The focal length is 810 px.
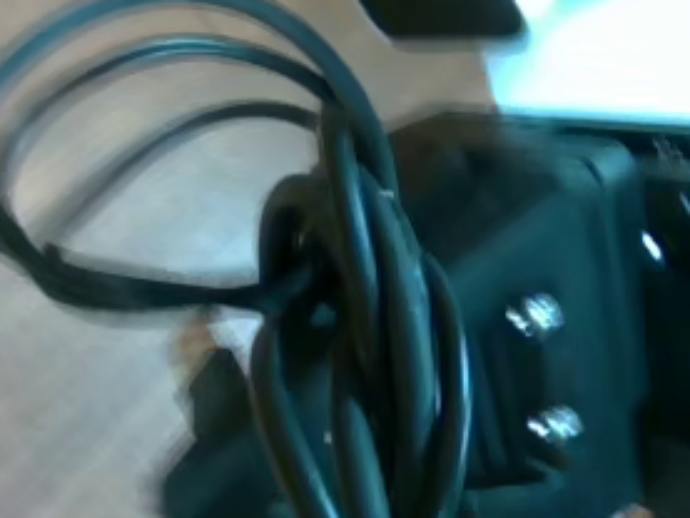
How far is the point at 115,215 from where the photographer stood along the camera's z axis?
0.35 meters

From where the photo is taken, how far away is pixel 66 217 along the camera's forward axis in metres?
0.33

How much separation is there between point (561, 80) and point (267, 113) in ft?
0.95

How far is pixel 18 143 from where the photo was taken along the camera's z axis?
33.6 cm

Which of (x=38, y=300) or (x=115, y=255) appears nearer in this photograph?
(x=38, y=300)

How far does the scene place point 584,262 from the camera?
0.12 meters

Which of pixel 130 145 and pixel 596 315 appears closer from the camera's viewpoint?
pixel 596 315

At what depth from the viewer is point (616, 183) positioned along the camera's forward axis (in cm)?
12.4

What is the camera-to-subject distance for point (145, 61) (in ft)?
1.26

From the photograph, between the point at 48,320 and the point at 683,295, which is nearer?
the point at 683,295

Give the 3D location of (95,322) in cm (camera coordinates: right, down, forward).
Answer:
(-9.6, 2.5, 32.3)

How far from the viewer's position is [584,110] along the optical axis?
13.7 centimetres

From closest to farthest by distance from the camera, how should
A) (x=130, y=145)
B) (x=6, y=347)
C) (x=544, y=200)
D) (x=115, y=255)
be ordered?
(x=544, y=200), (x=6, y=347), (x=115, y=255), (x=130, y=145)

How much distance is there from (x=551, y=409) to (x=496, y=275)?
0.086 ft

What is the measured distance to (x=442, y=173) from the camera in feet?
0.45

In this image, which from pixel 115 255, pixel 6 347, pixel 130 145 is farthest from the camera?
pixel 130 145

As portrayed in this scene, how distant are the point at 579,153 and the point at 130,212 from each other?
0.846 ft

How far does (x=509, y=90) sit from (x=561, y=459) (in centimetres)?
6.5

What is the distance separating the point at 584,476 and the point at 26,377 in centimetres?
22.9

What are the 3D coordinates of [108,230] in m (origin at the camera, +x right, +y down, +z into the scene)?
(-0.096, -0.012, 0.341)

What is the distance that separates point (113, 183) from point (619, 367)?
26.7 cm

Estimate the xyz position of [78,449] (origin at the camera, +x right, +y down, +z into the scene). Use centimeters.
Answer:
(-9.6, 6.9, 30.2)

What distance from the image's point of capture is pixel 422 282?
0.297 ft
